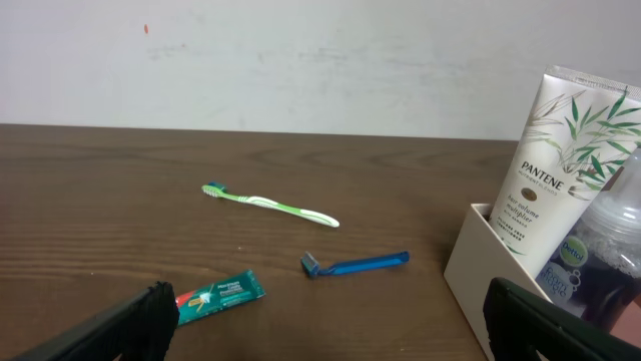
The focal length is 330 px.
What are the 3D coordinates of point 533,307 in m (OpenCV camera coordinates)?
(0.049, 0.029, 0.075)

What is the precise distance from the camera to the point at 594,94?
203 millimetres

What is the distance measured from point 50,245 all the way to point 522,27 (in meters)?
0.751

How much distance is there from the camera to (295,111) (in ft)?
1.978

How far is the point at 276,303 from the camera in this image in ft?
0.967

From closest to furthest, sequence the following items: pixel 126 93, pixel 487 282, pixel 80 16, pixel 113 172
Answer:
pixel 487 282
pixel 113 172
pixel 80 16
pixel 126 93

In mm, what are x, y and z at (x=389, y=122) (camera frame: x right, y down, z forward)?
(128, -115, 636)

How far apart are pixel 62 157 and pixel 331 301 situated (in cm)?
45.9

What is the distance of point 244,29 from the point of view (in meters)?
0.520

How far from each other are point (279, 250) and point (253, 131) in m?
0.322

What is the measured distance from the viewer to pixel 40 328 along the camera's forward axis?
0.840 ft

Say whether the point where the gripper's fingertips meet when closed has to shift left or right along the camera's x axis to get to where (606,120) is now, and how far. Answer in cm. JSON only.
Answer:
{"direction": "right", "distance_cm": 17.6}

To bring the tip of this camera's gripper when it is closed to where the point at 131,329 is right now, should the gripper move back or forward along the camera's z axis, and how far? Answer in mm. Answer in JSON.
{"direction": "back", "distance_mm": 21}

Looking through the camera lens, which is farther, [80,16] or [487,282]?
[80,16]

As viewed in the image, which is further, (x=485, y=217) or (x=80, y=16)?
(x=80, y=16)

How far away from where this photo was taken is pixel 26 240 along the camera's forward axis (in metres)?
0.335

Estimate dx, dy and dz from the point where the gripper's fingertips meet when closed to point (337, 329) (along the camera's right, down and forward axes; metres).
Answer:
(0.013, 0.092, 0.182)

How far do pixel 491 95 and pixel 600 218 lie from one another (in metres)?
0.456

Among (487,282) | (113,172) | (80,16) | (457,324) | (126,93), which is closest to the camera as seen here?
(487,282)

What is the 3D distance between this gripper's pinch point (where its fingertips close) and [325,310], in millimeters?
214

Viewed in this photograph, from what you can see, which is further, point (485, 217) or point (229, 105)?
point (229, 105)

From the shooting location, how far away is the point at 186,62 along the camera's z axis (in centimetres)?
53.7

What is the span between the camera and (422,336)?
0.911 ft

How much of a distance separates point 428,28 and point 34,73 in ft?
2.144

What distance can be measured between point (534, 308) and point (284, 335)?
232 mm

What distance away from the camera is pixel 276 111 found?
599mm

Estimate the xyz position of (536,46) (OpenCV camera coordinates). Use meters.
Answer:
(0.388, -0.246, 0.586)
